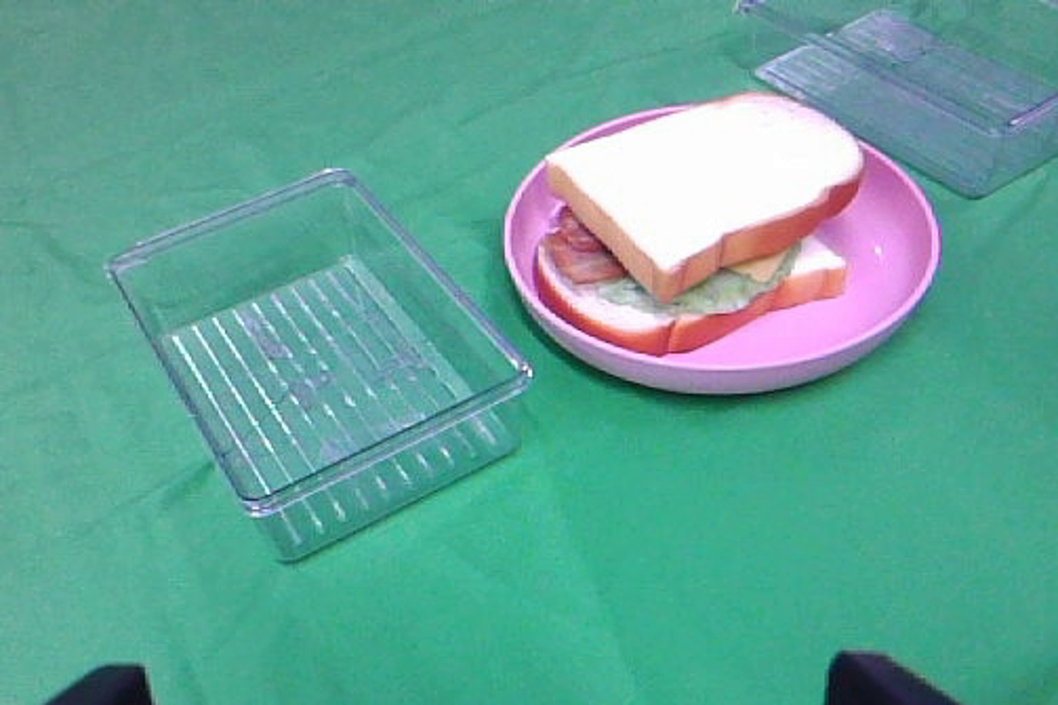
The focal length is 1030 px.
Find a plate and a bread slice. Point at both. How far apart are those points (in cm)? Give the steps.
Plate: at (888, 236), depth ≈ 52.8 cm
Bread slice: at (705, 188), depth ≈ 49.3 cm
Offset across the image ≈ 10.1 cm
Depth offset = 52.8 - 49.3 = 3.5 cm
Straight-line distance = sqrt(offset across the image^2 + depth offset^2) = sqrt(10.1^2 + 3.5^2) = 10.7 cm
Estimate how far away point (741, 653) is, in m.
0.396
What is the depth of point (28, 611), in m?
0.433
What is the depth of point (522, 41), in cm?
71.2
